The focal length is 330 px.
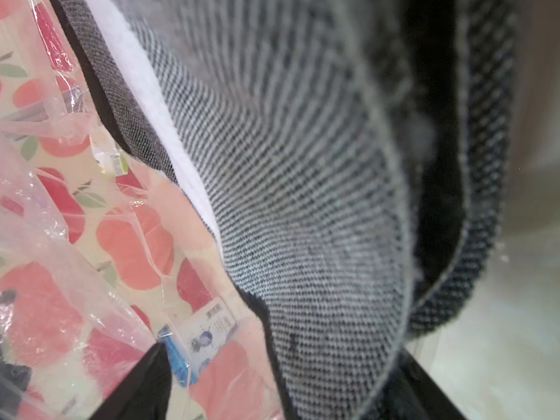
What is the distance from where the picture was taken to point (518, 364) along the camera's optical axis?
11.0 cm

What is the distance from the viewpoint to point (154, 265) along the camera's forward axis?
727 millimetres

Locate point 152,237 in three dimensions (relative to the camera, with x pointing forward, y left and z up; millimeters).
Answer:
(739, 290, -56)

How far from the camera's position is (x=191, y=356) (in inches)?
20.77

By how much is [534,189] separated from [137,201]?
0.773 meters

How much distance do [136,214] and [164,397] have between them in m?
0.712

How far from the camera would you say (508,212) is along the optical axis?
0.084 m

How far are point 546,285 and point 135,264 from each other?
74.1 centimetres

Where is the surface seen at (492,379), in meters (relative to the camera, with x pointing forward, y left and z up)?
(0.123, -0.075, -0.055)

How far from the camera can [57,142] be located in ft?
2.360

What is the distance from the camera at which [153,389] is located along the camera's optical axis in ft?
0.279

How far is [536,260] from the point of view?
0.086 metres

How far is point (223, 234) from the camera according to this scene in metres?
0.107

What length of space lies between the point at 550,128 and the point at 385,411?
0.072 metres

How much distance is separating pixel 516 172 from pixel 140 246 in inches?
29.53

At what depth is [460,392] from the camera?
0.143 m

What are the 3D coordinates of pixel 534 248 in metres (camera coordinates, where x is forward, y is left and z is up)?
(0.085, -0.063, -0.009)
